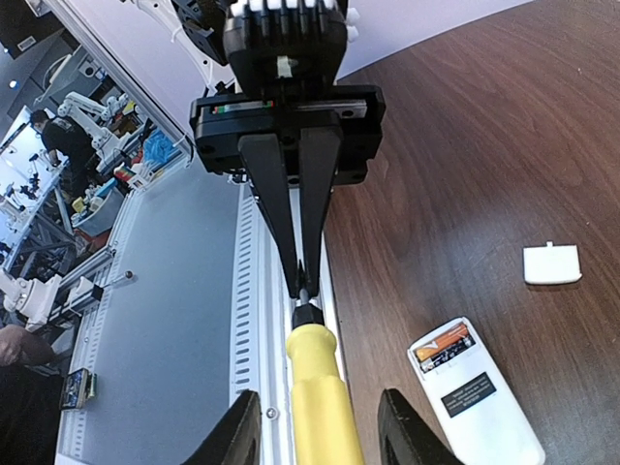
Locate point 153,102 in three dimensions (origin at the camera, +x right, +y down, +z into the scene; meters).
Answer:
(-0.357, -0.284, 0.632)

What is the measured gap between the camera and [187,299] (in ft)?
1.386

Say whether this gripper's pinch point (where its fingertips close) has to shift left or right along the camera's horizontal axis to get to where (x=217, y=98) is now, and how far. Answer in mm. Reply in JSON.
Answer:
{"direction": "left", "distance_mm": 51}

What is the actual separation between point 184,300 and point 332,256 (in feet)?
0.735

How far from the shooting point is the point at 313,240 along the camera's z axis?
0.148m

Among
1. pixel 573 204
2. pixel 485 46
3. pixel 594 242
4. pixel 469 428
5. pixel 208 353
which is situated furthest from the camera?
pixel 485 46

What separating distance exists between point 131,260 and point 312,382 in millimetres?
613

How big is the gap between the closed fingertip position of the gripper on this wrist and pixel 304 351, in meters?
0.019

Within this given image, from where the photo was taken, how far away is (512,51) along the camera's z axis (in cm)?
39.6

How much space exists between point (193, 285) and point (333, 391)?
0.391 metres

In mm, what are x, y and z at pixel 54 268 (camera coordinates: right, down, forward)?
(-2441, 359, 2404)

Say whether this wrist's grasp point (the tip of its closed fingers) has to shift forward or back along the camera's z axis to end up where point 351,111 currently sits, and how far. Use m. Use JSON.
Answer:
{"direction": "forward", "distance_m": 0.072}

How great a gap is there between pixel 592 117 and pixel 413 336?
1.053 ft

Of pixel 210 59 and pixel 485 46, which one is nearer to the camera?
pixel 210 59

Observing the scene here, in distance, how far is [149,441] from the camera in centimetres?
30.9

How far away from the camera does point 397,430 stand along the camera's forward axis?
2.71 inches

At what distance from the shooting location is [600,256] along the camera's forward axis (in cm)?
20.0

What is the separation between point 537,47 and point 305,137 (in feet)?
1.580

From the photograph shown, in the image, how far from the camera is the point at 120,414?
356 mm

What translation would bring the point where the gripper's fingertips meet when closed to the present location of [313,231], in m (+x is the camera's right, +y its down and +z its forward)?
(-0.002, -0.054, 0.056)

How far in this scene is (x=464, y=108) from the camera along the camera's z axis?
1.238ft

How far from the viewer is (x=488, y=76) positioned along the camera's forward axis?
1.279 ft

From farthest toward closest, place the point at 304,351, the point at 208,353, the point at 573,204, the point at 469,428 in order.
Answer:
the point at 208,353, the point at 573,204, the point at 469,428, the point at 304,351

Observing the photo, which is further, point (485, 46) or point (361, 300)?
point (485, 46)

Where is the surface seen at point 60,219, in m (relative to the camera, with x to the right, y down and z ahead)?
(-2.686, -0.118, 2.756)

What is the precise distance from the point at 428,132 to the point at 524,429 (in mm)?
341
